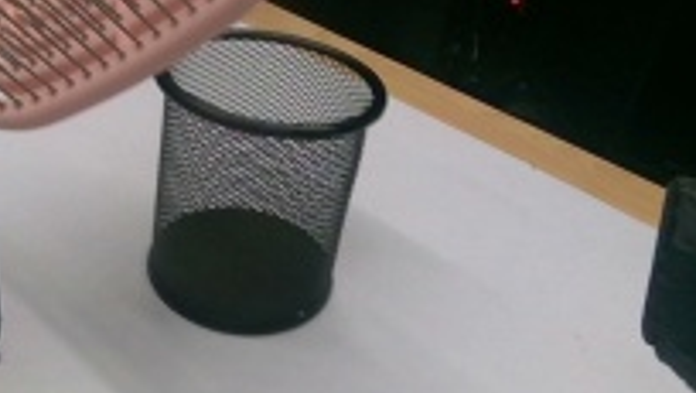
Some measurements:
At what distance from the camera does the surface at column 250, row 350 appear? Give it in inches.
I'd say 11.6in.
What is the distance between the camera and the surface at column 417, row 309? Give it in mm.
Roughly 340mm.
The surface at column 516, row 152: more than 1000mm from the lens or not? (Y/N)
N
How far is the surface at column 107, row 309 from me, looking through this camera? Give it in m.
0.296m.
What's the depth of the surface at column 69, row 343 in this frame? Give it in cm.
Its depth is about 27.7cm.
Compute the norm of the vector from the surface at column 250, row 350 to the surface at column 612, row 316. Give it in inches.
Roughly 6.9in.
